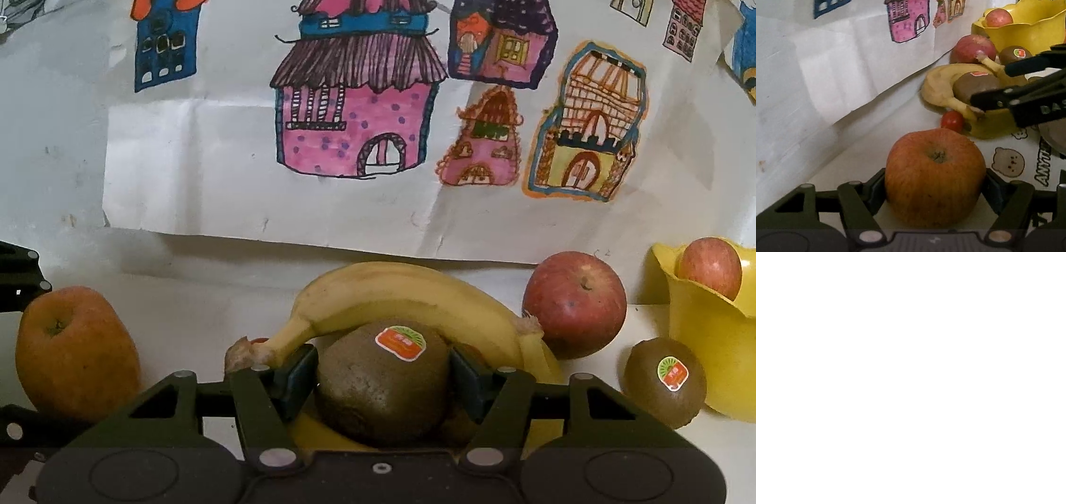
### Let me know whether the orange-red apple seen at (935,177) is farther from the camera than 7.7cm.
yes

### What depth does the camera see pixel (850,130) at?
around 20.0cm

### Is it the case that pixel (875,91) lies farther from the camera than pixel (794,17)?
yes

